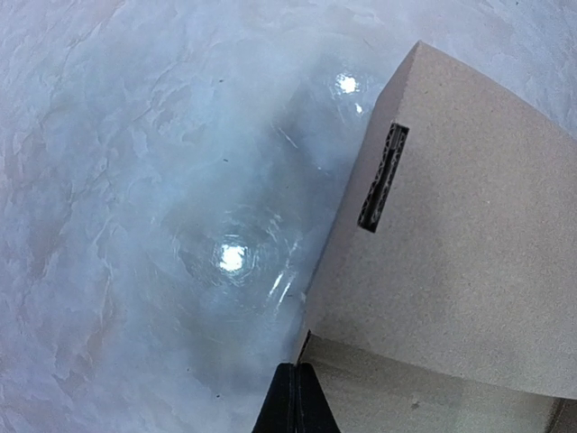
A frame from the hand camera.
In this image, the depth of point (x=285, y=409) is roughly seven centimetres.
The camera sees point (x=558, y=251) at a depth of eight centimetres.
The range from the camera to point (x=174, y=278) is thirteen centimetres.
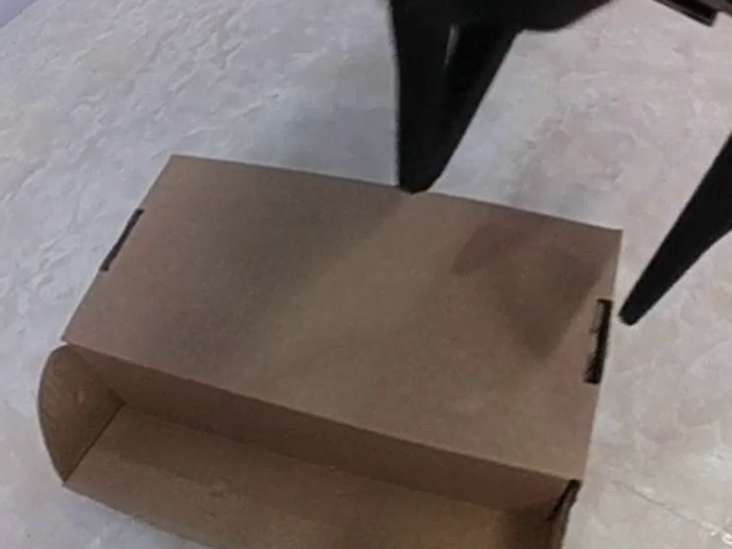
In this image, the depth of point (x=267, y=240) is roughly twenty-two centimetres.
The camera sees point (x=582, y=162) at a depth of thirty centimetres.
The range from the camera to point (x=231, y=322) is twenty-one centimetres.
